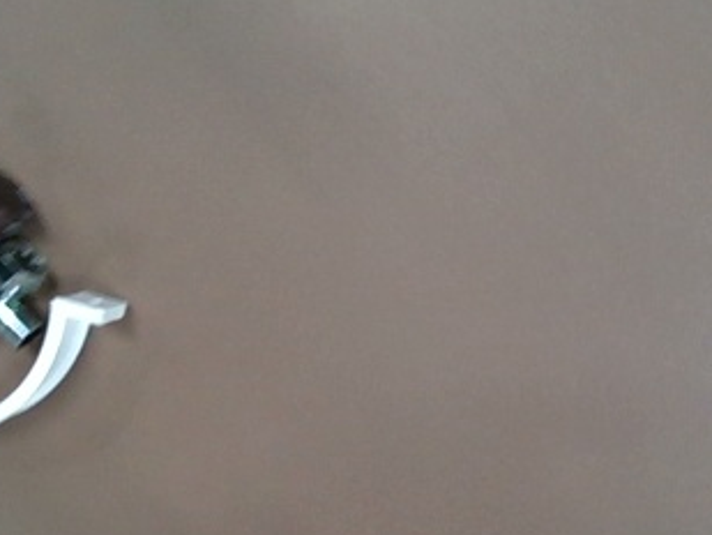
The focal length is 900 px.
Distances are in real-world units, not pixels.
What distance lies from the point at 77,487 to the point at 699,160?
0.339m

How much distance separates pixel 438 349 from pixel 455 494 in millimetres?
71

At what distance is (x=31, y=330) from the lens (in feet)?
1.418

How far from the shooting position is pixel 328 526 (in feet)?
1.414

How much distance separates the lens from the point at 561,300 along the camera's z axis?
1.287 feet

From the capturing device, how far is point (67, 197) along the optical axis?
436mm

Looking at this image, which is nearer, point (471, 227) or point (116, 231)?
point (471, 227)

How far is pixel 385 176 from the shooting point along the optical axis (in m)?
0.402

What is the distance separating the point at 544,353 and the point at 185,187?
181mm

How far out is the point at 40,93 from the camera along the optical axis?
0.431 m

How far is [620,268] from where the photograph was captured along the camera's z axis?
38.5 centimetres

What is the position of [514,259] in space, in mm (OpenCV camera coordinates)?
(70, -3, 395)

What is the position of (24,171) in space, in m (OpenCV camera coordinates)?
(-0.158, -0.044, 0.439)

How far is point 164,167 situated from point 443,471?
192 mm

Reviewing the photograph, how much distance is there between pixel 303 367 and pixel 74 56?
0.575 feet

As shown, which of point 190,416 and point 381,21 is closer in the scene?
point 381,21

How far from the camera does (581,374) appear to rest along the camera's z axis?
395 millimetres

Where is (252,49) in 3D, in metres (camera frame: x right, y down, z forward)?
(-0.045, -0.093, 0.407)

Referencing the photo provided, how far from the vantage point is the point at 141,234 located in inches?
16.93

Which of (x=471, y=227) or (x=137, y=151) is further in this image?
(x=137, y=151)

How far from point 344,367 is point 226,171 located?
0.104 metres
